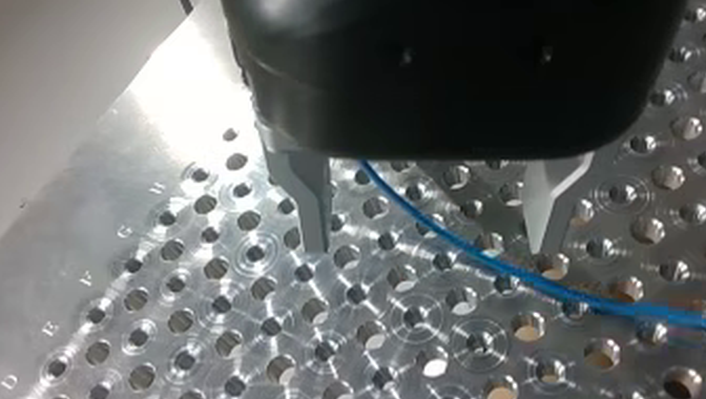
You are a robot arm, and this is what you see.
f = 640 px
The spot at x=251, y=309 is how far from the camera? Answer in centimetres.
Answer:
The depth is 20 cm.
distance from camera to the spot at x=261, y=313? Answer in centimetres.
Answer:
It's 20 cm away.
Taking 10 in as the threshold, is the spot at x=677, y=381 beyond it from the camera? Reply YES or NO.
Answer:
NO
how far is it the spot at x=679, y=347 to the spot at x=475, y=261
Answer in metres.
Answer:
~0.06 m
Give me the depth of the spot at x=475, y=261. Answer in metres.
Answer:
0.19 m or so.
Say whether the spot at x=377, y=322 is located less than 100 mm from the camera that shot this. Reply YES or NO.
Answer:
NO
